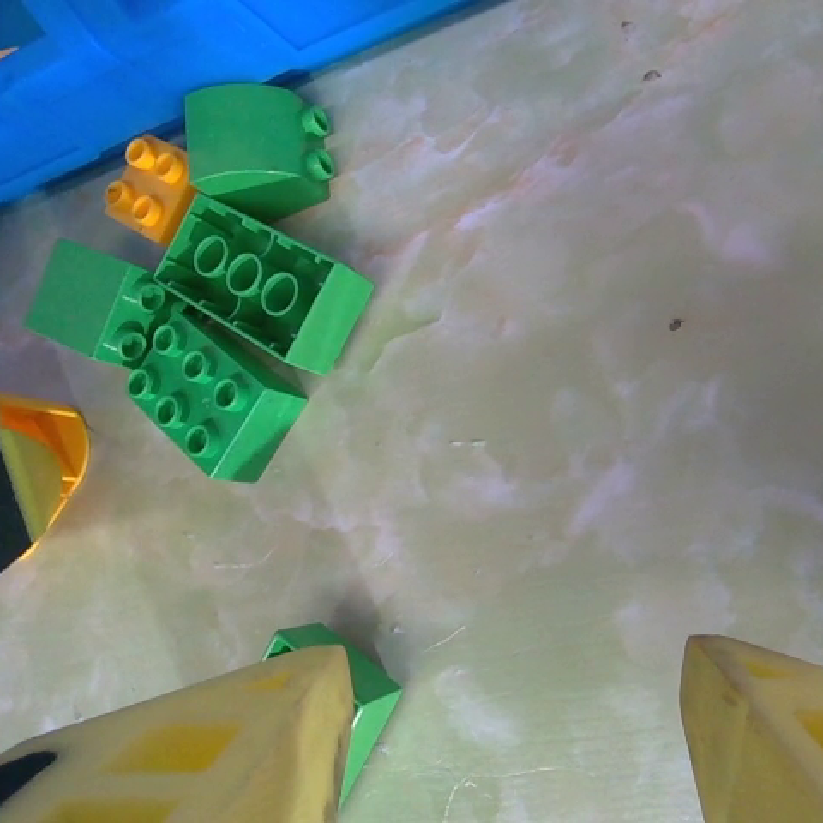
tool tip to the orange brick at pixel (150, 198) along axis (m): 0.155
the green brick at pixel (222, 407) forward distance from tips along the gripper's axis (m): 0.104
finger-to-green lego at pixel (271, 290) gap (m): 0.142
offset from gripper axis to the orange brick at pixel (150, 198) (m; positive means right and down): [-0.117, -0.045]
